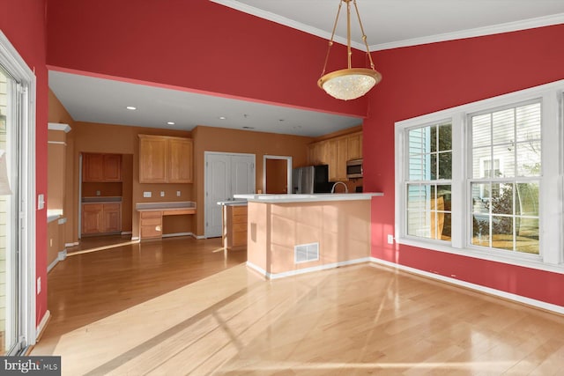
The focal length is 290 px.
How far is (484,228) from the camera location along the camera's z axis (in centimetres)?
338

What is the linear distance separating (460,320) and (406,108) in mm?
2780

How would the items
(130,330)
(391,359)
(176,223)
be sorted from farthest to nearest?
(176,223), (130,330), (391,359)

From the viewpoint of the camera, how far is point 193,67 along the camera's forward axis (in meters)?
3.15

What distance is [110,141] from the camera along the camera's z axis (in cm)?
664

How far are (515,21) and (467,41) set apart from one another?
0.49m

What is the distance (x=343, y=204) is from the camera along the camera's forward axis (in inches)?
172

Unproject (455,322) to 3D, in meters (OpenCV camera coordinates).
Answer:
(1.53, 1.19, 2.56)

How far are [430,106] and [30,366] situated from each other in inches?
183

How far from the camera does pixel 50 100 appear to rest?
4652mm

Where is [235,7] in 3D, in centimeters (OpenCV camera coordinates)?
(-54, -211, 337)

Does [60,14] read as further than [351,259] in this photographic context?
No

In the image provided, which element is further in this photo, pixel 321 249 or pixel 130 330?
pixel 321 249

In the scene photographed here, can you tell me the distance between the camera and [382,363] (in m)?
1.97

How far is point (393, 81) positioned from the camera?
4277 millimetres

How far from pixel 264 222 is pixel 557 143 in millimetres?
3175

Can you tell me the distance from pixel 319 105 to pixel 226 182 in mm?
3780

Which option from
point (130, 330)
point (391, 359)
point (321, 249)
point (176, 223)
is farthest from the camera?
point (176, 223)

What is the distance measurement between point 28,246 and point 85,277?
1932 millimetres

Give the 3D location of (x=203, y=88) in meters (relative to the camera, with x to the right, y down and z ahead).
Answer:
(-0.88, -1.11, 3.21)

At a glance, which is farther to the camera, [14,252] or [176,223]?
[176,223]

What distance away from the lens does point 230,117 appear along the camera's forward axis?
20.0ft

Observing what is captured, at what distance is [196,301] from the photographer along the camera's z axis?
3051 mm
